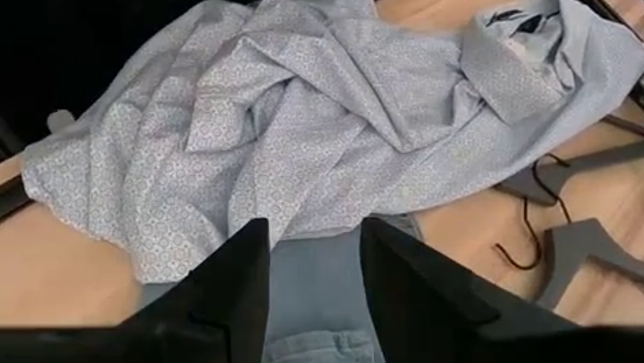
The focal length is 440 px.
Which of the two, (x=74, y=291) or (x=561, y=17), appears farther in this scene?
(x=561, y=17)

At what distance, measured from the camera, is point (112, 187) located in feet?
1.104

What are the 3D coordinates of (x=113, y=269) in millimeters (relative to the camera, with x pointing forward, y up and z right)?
(343, -71, -168)

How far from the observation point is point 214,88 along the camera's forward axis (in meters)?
0.357

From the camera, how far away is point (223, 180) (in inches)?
14.02

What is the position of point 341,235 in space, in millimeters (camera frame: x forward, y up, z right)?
(411, -49, 17)

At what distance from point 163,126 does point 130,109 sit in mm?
33

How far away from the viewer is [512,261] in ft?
1.555

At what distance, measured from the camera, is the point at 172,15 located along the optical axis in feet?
1.353

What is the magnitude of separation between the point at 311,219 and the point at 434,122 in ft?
0.543

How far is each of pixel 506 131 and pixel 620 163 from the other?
0.597ft

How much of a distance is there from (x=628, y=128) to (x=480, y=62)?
26.4 centimetres

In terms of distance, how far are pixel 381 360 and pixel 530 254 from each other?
21.2cm

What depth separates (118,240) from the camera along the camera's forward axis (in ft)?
1.117

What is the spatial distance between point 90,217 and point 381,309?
1.020 feet

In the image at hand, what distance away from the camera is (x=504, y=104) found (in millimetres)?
487

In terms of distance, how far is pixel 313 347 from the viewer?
362 mm

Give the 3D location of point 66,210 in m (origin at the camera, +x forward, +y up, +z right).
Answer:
(0.335, -0.024, -0.205)

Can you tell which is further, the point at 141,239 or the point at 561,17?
the point at 561,17

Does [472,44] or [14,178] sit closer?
[14,178]

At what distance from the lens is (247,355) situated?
0.236 ft
